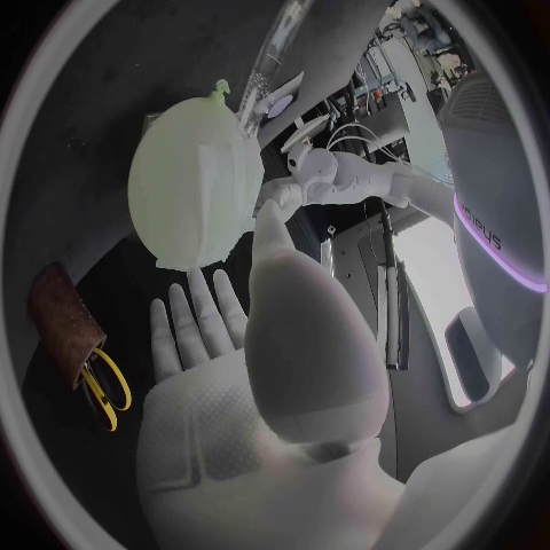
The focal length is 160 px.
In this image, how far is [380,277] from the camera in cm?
58.2

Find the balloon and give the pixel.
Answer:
(209, 111)

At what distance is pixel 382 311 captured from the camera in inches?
21.08

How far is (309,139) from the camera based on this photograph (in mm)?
1680

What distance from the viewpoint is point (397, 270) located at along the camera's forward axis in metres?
0.540

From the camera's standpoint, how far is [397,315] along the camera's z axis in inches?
19.20

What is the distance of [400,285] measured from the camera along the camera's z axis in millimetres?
508

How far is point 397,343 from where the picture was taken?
1.478ft
